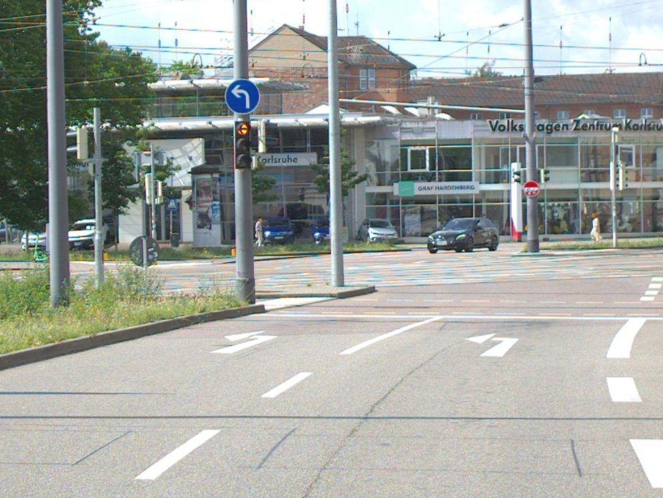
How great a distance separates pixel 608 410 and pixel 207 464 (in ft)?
16.8

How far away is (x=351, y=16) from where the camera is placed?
4591 centimetres

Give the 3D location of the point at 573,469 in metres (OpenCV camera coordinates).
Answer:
(1.46, 1.32, 13.78)

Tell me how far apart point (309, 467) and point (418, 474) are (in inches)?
26.9

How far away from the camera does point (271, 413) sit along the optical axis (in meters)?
17.2

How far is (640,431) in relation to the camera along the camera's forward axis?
16.2 metres

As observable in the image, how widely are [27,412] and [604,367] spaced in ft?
25.1

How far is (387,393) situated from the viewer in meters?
19.2

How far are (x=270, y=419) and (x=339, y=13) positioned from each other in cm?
2253

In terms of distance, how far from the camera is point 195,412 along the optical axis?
1713cm

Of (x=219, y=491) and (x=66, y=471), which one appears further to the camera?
(x=66, y=471)

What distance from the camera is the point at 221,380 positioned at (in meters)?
20.4

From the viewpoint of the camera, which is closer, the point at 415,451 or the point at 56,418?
the point at 415,451

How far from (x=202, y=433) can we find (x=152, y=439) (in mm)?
538

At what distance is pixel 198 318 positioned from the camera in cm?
3067

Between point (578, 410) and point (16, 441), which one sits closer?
point (16, 441)

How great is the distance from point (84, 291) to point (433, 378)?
489 inches

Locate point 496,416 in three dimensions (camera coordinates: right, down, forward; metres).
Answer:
(1.25, 1.26, 17.23)

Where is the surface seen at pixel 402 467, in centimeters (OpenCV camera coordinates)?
(43, 131, 1367)

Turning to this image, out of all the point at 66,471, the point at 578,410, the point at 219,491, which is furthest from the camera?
the point at 578,410

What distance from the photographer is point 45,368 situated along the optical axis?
2172 centimetres

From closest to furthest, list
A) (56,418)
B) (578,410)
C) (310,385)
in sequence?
(56,418) < (578,410) < (310,385)

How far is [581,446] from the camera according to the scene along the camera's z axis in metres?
15.2
